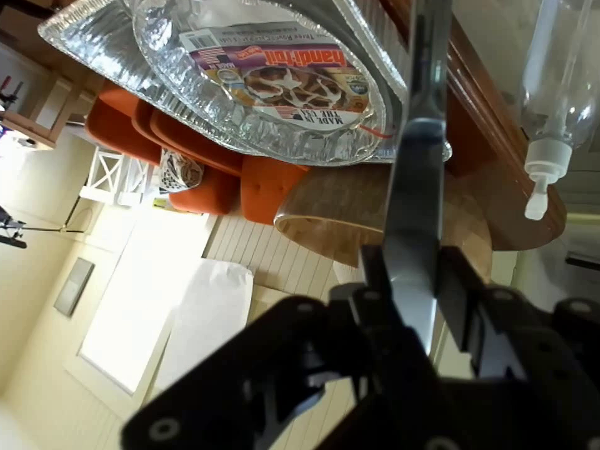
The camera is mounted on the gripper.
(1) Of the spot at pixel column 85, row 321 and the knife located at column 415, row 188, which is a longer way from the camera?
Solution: the spot at pixel column 85, row 321
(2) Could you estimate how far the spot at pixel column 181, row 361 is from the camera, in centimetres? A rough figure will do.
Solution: 249cm
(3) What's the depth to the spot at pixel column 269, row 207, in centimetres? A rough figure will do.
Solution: 231cm
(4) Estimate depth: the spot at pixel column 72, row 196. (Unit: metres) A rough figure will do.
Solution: 3.83m
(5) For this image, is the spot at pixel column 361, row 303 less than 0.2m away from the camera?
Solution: yes
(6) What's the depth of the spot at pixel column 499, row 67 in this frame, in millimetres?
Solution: 586mm
